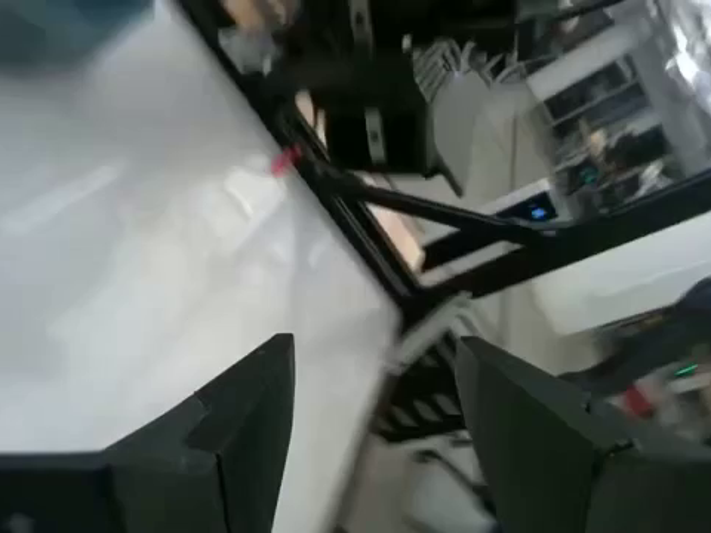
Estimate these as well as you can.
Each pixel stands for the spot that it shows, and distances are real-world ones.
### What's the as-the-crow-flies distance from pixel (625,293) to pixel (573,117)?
156.3 centimeters

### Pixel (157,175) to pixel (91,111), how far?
7.7 centimeters

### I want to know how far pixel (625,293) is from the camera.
389.5 centimeters

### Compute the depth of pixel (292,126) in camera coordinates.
64.3 centimeters

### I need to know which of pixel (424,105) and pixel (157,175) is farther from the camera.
pixel (157,175)

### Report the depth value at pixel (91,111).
41.7 centimeters

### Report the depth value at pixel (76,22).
41.4 centimeters

